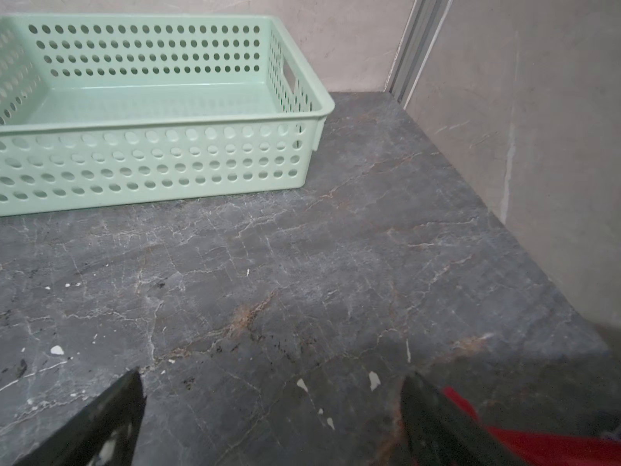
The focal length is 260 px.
* **sensor-to-point (x=413, y=167) distance (centimetres):** 32.7
* **point (x=264, y=244) camera distance (centimetres):** 22.6
* **line length point (x=319, y=192) to point (x=321, y=232) (centimetres):** 5.0
* **camera-to-point (x=548, y=41) distance (centimetres):** 29.9
* **point (x=6, y=39) camera range (centimetres):** 25.4
* **point (x=319, y=192) depth (centimetres):** 27.6
* **nearer item, point (x=395, y=305) vs point (x=321, y=232):** point (x=395, y=305)
